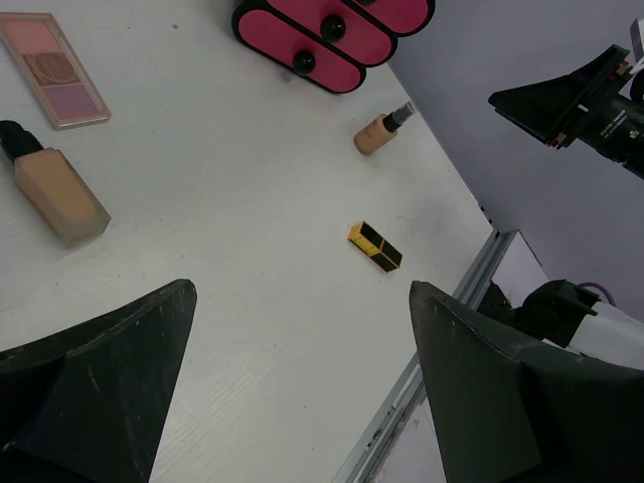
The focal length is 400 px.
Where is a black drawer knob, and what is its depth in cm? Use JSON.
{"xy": [303, 60], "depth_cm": 49.6}
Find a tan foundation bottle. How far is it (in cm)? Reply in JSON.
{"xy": [47, 180], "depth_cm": 28.1}
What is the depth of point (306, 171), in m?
0.49
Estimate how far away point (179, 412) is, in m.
0.31
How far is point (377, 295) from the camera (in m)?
0.49
